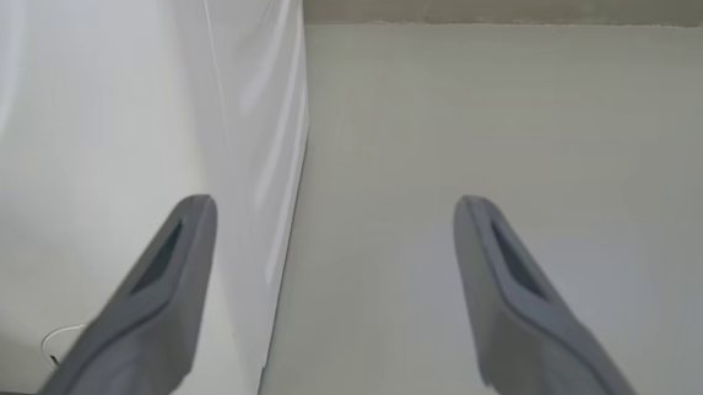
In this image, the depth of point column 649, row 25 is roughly 37.8 inches.
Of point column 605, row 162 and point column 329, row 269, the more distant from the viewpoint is point column 605, row 162.
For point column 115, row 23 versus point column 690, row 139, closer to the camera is point column 115, row 23.
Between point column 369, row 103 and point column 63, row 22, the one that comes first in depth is point column 63, row 22.
